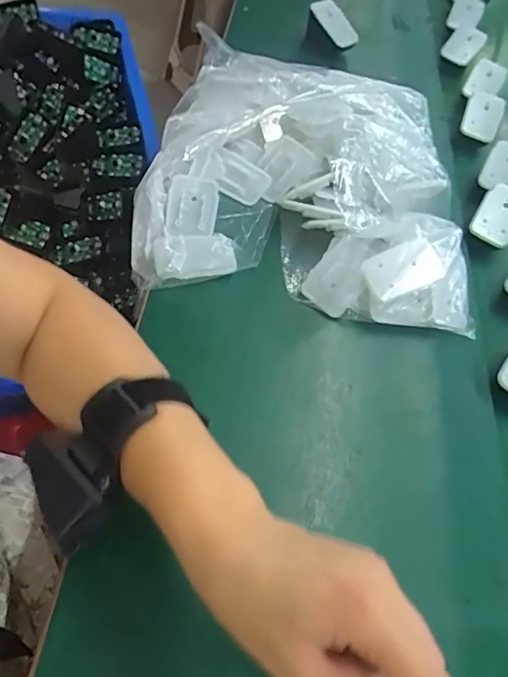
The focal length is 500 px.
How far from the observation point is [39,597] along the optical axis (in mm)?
382

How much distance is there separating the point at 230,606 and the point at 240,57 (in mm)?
521

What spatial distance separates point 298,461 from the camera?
13.99 inches

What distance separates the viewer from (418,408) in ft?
1.267

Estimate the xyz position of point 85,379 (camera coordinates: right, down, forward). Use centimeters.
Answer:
(-9.7, 2.3, 28.4)

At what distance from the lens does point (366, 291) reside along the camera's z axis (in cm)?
41.6

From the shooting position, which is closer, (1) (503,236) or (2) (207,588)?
(2) (207,588)

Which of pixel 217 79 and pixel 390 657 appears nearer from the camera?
pixel 390 657

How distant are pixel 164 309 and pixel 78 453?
16.8 centimetres

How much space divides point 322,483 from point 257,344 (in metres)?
0.124

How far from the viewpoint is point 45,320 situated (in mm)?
293

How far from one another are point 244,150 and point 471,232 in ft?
0.781

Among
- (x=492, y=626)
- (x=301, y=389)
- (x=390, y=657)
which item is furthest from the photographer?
(x=301, y=389)

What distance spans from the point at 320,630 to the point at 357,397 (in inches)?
8.25

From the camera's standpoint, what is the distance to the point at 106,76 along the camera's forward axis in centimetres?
71.5

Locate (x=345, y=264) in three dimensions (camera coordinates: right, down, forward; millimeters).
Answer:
(77, -63, 423)

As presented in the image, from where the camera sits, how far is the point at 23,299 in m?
0.292

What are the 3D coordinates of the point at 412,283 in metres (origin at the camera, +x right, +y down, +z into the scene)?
(0.131, -0.045, 0.413)

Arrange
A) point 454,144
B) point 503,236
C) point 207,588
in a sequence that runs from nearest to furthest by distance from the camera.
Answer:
point 207,588 < point 503,236 < point 454,144

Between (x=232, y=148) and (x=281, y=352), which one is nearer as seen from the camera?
(x=281, y=352)

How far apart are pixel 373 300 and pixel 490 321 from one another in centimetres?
13.5

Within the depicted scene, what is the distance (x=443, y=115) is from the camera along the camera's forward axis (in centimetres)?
60.2

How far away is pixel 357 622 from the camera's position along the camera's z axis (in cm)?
19.4
